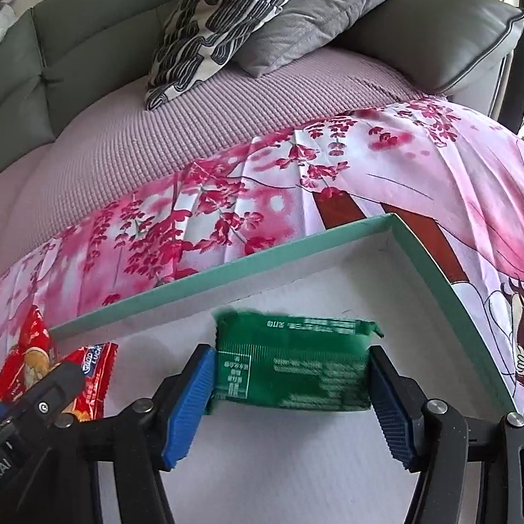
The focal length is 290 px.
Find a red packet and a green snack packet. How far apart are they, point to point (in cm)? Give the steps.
Red packet: at (94, 358), depth ≈ 14.0 cm
Green snack packet: at (272, 360), depth ≈ 11.6 cm
Difference in the image plane ≈ 11.0 cm
Depth difference = 14.0 - 11.6 = 2.4 cm
Total distance = √(difference in the image plane² + depth difference²) = √(11.0² + 2.4²) = 11.3 cm
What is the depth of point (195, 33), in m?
0.283
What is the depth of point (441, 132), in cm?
24.0
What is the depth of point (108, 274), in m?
0.198
